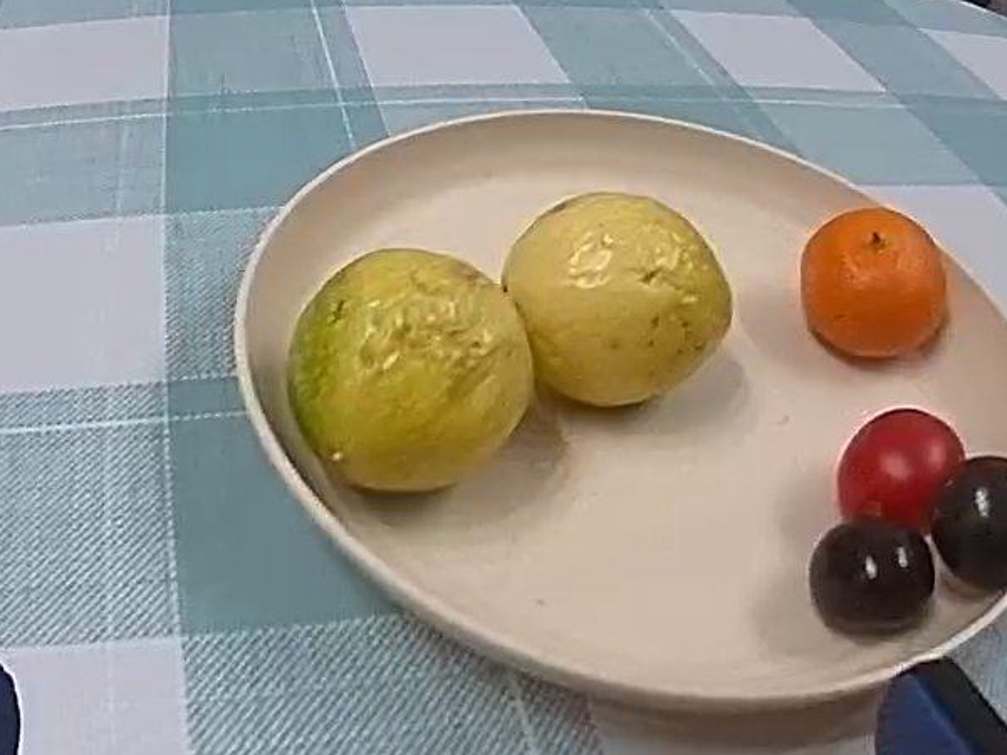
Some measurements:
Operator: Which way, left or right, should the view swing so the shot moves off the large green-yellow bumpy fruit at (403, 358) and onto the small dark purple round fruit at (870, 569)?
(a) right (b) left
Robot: (a) right
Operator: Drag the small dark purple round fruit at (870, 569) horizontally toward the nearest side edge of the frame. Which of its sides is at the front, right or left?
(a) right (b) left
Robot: (a) right
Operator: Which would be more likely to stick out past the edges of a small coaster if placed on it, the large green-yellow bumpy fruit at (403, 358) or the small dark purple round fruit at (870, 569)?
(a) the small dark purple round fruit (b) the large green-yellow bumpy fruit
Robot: (b) the large green-yellow bumpy fruit
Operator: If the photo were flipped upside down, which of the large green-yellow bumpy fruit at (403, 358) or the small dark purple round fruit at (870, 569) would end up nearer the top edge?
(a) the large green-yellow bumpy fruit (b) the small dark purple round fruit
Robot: (b) the small dark purple round fruit
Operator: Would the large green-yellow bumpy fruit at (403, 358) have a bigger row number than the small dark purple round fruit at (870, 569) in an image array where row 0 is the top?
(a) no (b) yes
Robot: (a) no
